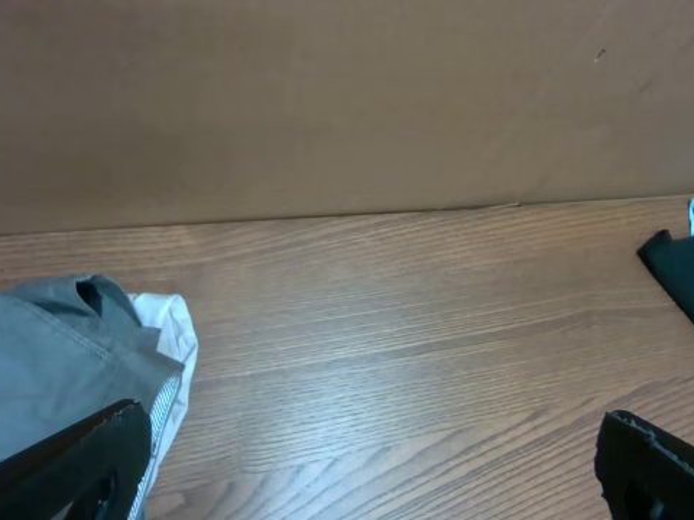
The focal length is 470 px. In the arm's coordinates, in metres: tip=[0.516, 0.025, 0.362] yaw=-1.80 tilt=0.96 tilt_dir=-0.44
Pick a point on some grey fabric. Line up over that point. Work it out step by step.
Grey fabric: at (38, 353)
Spot straight below the gripper: (250, 482)
Offset right in the image ≈ -0.159 m
Offset up in the image ≈ 0.074 m
Image right, in the arm's axes = (cos(yaw), sin(yaw)) = (cos(-1.80), sin(-1.80)) = (-0.227, -0.974)
Image up, in the arm's axes = (-sin(yaw), cos(yaw)) = (0.974, -0.227)
Move = offset right × image right + offset up × image up = -0.159 × (-0.227, -0.974) + 0.074 × (0.974, -0.227) = (0.108, 0.138) m
Goal = tip + move = (0.516, 0.025) + (0.108, 0.138) = (0.624, 0.163) m
Length of the move = √(0.108² + 0.138²) = 0.175 m
Lined up already (within 0.02 m)? 0.175 ≥ 0.02, so no
